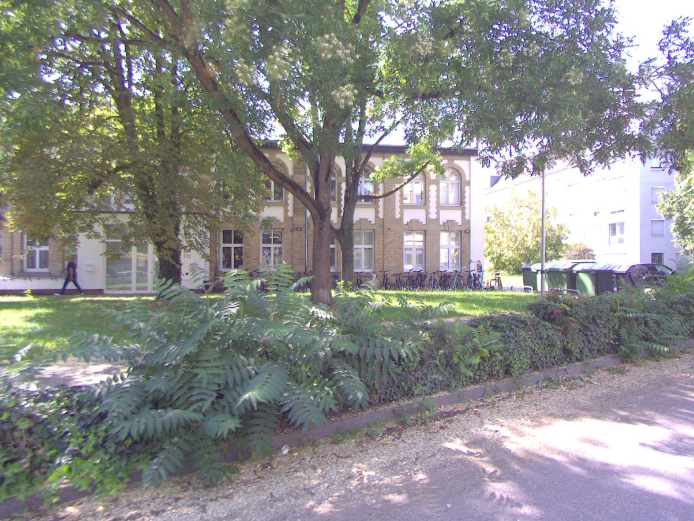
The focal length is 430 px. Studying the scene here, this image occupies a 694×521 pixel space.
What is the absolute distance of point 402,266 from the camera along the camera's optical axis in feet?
80.5

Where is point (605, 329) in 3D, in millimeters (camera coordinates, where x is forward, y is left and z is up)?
(6304, -3787, -969)

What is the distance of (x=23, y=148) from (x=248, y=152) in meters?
5.25

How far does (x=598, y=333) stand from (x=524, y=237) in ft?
121

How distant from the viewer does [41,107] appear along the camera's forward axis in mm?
4068

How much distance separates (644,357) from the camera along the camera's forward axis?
649 cm

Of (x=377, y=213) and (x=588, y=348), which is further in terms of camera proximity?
(x=377, y=213)

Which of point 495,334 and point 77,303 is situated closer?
point 495,334

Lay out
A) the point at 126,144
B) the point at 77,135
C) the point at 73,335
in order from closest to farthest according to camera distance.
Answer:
the point at 73,335
the point at 77,135
the point at 126,144

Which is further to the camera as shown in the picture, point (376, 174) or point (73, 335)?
point (376, 174)

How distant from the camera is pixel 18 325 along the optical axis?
7883mm

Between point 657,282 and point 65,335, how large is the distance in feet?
35.6

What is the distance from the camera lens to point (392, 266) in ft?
79.1

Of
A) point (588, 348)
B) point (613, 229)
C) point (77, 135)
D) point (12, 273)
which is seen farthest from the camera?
point (613, 229)

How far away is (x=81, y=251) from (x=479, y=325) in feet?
67.7

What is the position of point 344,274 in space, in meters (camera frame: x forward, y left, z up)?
(18.00, 0.08, -0.55)

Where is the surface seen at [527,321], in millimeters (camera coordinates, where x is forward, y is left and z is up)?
(5453, -2288, -734)

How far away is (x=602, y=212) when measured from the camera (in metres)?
45.9

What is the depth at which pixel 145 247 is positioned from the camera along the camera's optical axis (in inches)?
822

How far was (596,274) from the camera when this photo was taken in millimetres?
15026

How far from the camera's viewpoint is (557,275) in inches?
678

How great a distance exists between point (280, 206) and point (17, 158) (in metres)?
14.1

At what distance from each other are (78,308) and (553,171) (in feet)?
179
